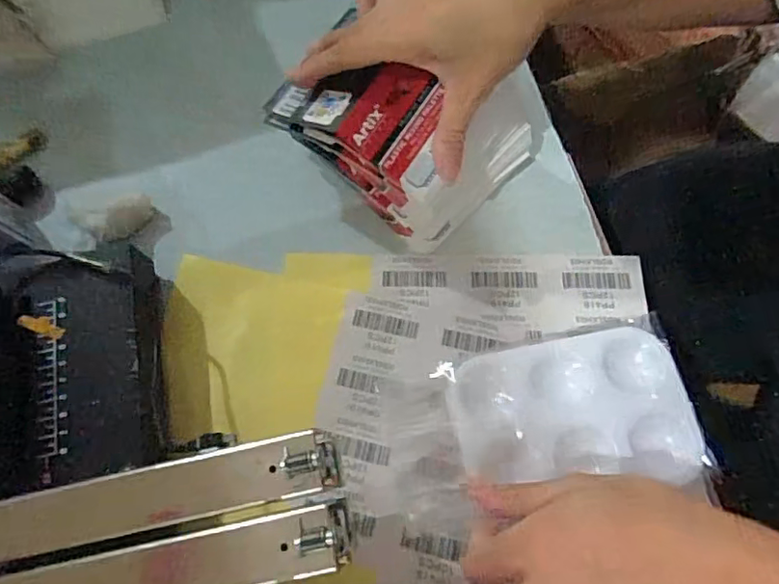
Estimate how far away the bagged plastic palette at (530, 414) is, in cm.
32.2
